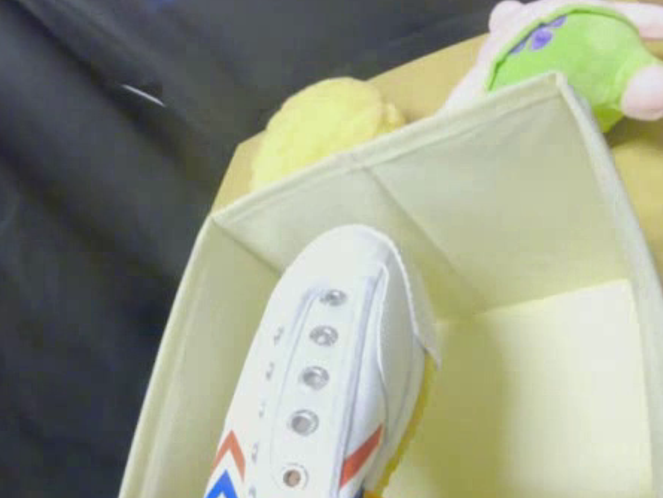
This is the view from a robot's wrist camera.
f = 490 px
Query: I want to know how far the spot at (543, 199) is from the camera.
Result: 8.1 in
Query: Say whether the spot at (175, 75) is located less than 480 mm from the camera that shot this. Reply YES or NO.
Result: NO
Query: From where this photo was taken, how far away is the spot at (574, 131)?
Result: 6.7 in
